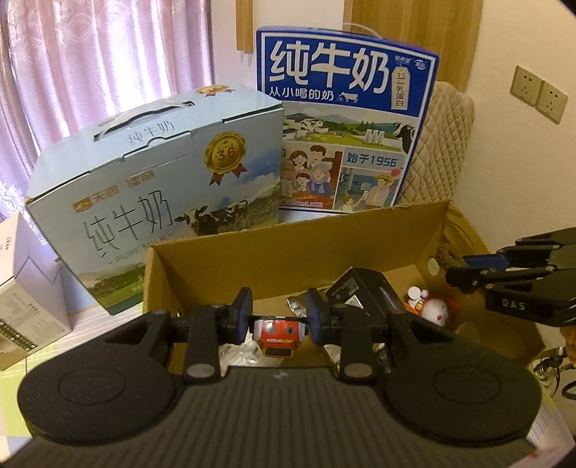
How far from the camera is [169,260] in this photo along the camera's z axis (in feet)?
0.764

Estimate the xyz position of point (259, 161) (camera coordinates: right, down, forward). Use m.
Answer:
(-0.024, -0.075, 0.293)

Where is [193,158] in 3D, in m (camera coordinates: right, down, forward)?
(-0.083, -0.067, 0.239)

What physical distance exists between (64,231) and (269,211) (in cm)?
25.5

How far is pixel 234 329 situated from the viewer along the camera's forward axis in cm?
9.8

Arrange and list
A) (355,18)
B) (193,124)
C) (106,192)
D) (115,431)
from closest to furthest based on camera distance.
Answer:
(115,431), (106,192), (193,124), (355,18)

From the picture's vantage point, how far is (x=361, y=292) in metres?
0.252

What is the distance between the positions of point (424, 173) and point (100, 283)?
2.191 feet

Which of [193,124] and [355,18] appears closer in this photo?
[193,124]

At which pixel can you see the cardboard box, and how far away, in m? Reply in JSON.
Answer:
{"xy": [288, 248], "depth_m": 0.263}

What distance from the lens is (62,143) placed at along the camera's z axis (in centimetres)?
21.6

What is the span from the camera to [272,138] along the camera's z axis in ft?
0.927

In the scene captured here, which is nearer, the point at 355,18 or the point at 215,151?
the point at 215,151

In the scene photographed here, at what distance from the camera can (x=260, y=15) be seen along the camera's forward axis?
0.508 metres

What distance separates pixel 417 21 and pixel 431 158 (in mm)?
341

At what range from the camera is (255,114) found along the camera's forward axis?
25.0 centimetres

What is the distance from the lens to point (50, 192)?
16.4 cm

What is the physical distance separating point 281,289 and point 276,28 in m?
0.313
